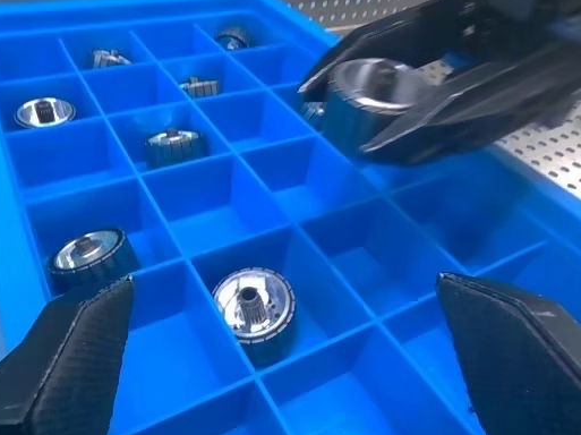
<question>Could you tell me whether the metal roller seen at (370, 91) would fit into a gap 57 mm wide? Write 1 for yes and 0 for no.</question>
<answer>1</answer>
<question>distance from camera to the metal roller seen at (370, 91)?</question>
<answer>172 mm</answer>
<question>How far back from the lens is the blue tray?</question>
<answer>174 mm</answer>
